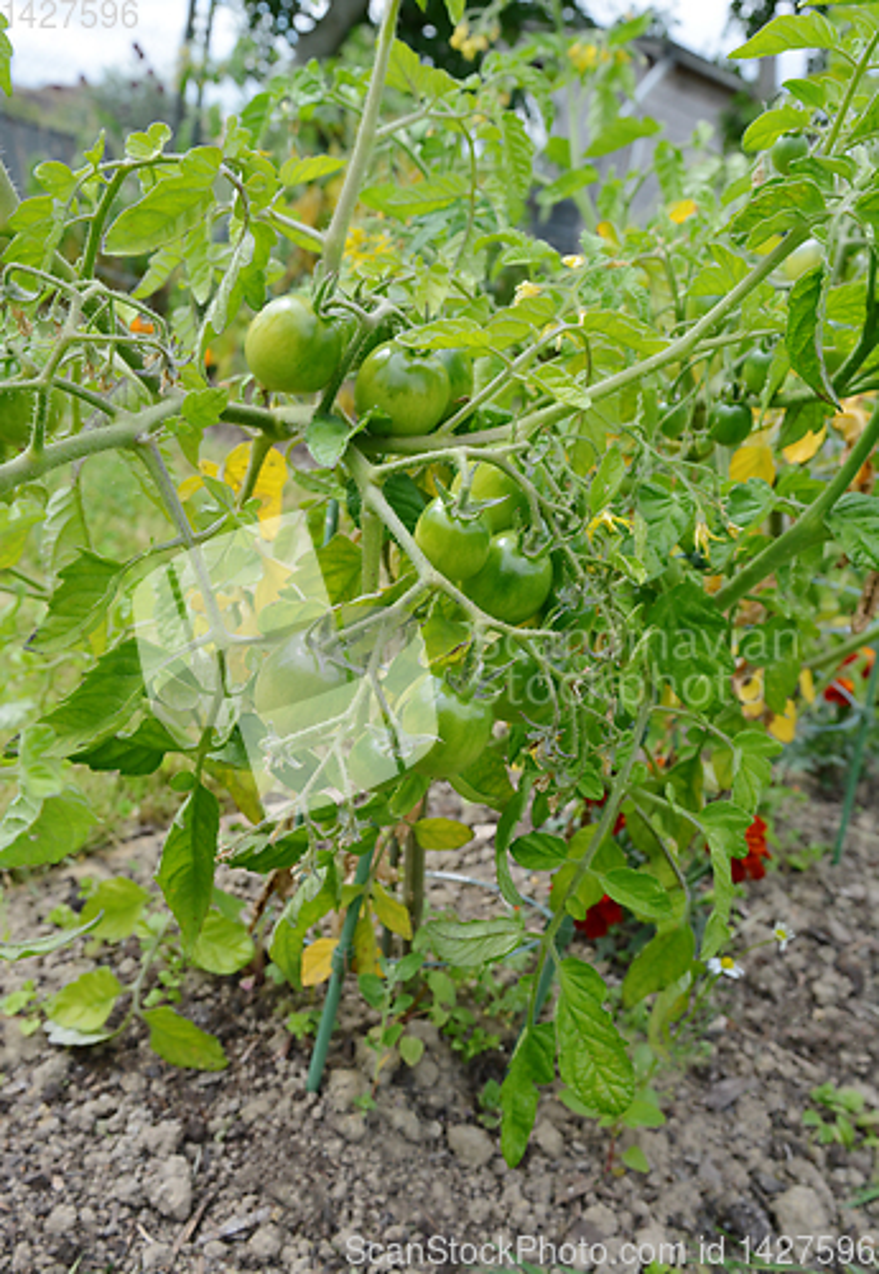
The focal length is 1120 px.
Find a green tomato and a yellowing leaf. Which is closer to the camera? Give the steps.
Green tomato: at (447, 727), depth ≈ 46.3 cm
Yellowing leaf: at (263, 482), depth ≈ 70.5 cm
Depths: 46.3 < 70.5
Answer: green tomato
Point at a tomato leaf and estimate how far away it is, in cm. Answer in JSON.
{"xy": [189, 862], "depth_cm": 50.9}
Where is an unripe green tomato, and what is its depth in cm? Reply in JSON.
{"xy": [291, 347], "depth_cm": 50.2}
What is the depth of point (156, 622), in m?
0.499
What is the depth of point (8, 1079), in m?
0.809
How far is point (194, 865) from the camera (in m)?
0.510
